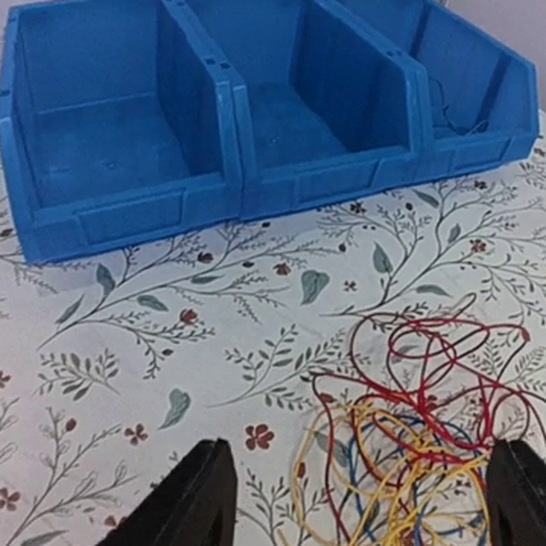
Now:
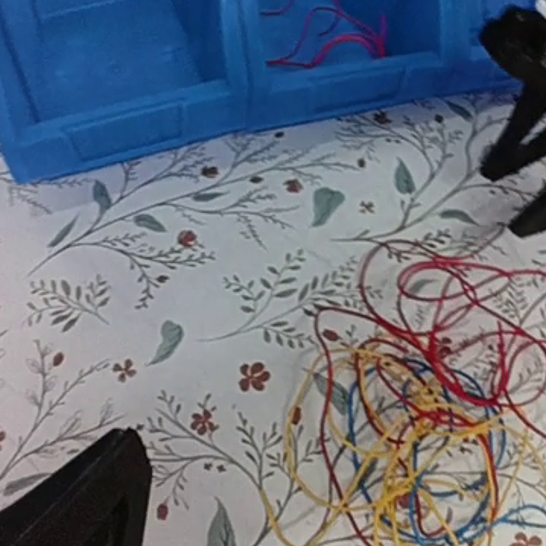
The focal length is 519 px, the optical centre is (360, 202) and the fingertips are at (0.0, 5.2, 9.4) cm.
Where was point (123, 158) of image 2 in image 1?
[125, 244]
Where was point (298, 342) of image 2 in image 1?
[298, 405]
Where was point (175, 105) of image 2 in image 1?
[177, 194]
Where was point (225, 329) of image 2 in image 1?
[229, 395]
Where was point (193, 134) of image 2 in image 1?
[191, 222]
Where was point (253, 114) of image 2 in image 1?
[245, 204]
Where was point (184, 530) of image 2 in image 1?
out of view
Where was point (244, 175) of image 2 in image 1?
[236, 260]
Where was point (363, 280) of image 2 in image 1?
[352, 349]
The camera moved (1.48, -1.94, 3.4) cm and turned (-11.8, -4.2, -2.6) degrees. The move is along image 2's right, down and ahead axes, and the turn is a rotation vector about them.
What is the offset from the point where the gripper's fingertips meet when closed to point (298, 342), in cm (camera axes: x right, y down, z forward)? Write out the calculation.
In image 1: (298, 405)
Lens distortion: too large to triangulate
Depth ~ 27.0 cm
Right of the camera ~ -3.3 cm
Down from the camera ~ 7.5 cm
From the fingertips = (right, down, depth) - fingertips = (-3.3, 7.5, 27.0) - (0.0, 5.2, 9.4) = (-3.3, 2.3, 17.6) cm
Between the fingers? no
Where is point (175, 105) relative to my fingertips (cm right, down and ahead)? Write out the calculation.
In image 1: (177, 194)
Lens distortion: large, but it mostly cancels out here
Without the rotation = (177, 194) rotated by (11.8, 4.2, 2.6) degrees = (218, 79)
Shift in x = 218 - 175 = 43 px
Pixels from centre = 218 - 360 = -142 px
Depth = (focal length * move right - pixels from centre * move ahead) / shift = (519 * 1.48 - (-142) * 3.4) / 43 = (768.12 - (-482.8)) / 43 = 1250.92 / 43 = 29.1 cm
Right of the camera ~ -10.9 cm
Down from the camera ~ -5.8 cm
From the fingertips = (right, down, depth) - fingertips = (-10.9, -5.8, 29.1) - (0.0, 5.2, 9.4) = (-10.9, -11.0, 19.7) cm
Between the fingers? no
